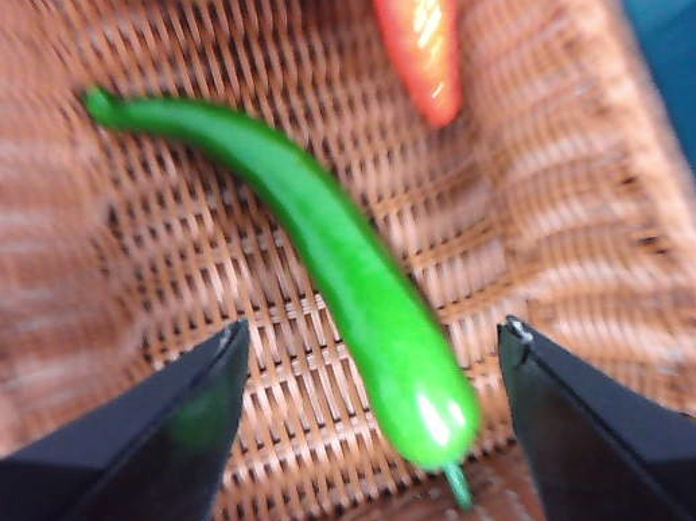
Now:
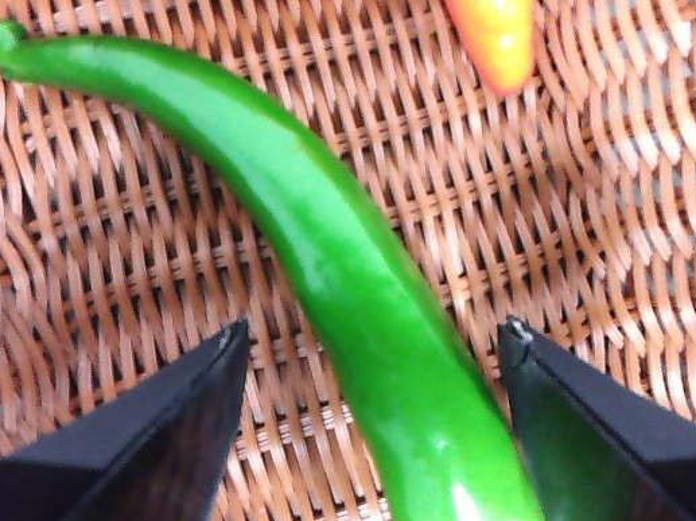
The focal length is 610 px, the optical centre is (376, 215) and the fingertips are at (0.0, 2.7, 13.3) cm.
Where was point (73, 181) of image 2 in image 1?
[143, 196]
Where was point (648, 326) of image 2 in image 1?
[553, 282]
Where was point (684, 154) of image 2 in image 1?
[562, 158]
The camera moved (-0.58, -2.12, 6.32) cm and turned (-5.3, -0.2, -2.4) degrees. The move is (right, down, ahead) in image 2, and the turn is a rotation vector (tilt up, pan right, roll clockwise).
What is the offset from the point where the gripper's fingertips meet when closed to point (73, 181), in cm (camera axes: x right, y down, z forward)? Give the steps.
In image 1: (143, 196)
Lens distortion: small
Without the rotation = (143, 196) rotated by (5.3, 0.2, 2.4) degrees = (146, 129)
Parallax in x = 146 - 73 = 73 px
Pixels from centre = 146 - 376 = -230 px
Depth = (focal length * move right - pixels from centre * move ahead) / parallax = (610 * (-0.58) - (-230) * 6.32) / 73 = (-353.8 - (-1453.6)) / 73 = 1099.8 / 73 = 15.1 cm
Right of the camera = (x - centre x) * depth / focal length = (73 - 376) * 15.1 / 610 = -7.5 cm
Down from the camera = (y - centre y) * depth / focal length = (181 - 215) * 15.1 / 610 = -0.8 cm
Offset = (right, down, depth) - fingertips = (-7.5, -0.8, 15.1) - (0.0, 2.7, 13.3) = (-7.5, -3.5, 1.8) cm
Between the fingers? no
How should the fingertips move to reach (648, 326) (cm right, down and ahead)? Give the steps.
In image 1: (553, 282)
Lens distortion: small
Without the rotation = (553, 282) rotated by (5.3, 0.2, 2.4) degrees = (552, 233)
Parallax in x = 552 - 648 = -96 px
Pixels from centre = 552 - 376 = 176 px
Depth = (focal length * move right - pixels from centre * move ahead) / parallax = (610 * (-0.58) - 176 * 6.32) / (-96) = (-353.8 - 1112.32) / (-96) = -1466.12 / (-96) = 15.3 cm
Right of the camera = (x - centre x) * depth / focal length = (648 - 376) * 15.3 / 610 = 6.8 cm
Down from the camera = (y - centre y) * depth / focal length = (326 - 215) * 15.3 / 610 = 2.8 cm
Offset = (right, down, depth) - fingertips = (6.8, 2.8, 15.3) - (0.0, 2.7, 13.3) = (6.8, 0.1, 2.0) cm
Between the fingers? no
